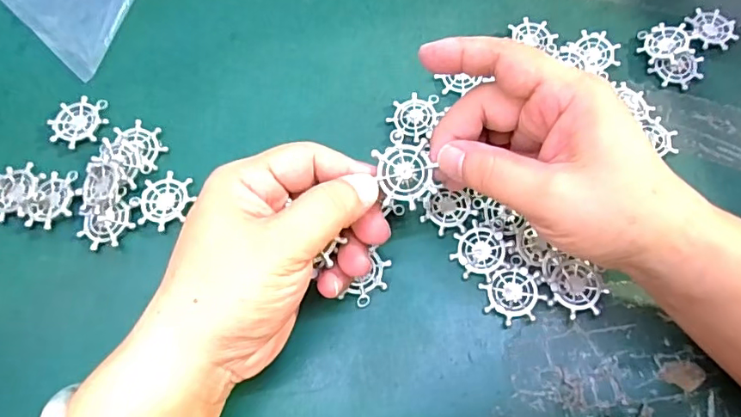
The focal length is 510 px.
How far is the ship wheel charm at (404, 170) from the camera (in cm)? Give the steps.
Endpoints: (399, 144), (414, 208)
True size ≈ 3.0 cm
Size in pixels = √((414 − 399)² + (208 − 144)²) = 66 px
Depth = focal length × true size ÷ size in pixels = 510 × 3.0 ÷ 66 = 23.2 cm
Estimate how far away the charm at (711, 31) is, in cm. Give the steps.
Endpoints: (684, 22), (736, 22)
True size ≈ 3.4 cm
Size in pixels = 736 − 684 = 52 px
Depth = focal length × true size ÷ size in pixels = 510 × 3.4 ÷ 52 = 33.3 cm
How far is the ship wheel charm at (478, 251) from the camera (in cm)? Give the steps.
Endpoints: (449, 256), (505, 256)
True size ≈ 3.0 cm
Size in pixels = 505 − 449 = 56 px
Depth = focal length × true size ÷ size in pixels = 510 × 3.0 ÷ 56 = 27.3 cm
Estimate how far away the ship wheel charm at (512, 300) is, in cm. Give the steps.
Endpoints: (487, 297), (545, 297)
True size ≈ 3.0 cm
Size in pixels = 545 − 487 = 58 px
Depth = focal length × true size ÷ size in pixels = 510 × 3.0 ÷ 58 = 26.4 cm
